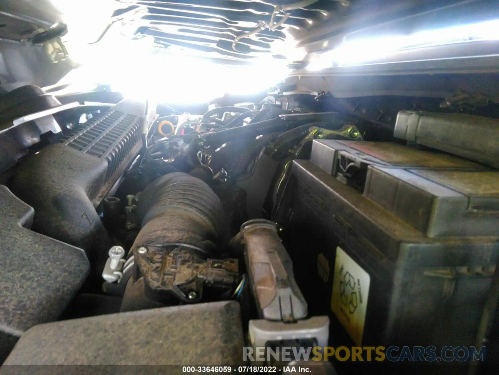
- depth order the intake hose at (171,230) vs point (392,252) - farther: the intake hose at (171,230)
- the intake hose at (171,230)–point (438,303) distance: 227 millimetres
- additional distance point (251,197) beyond the white label at (349,295): 300 millimetres
- point (438,303)/the air filter housing at (81,174) farther from lens: the air filter housing at (81,174)
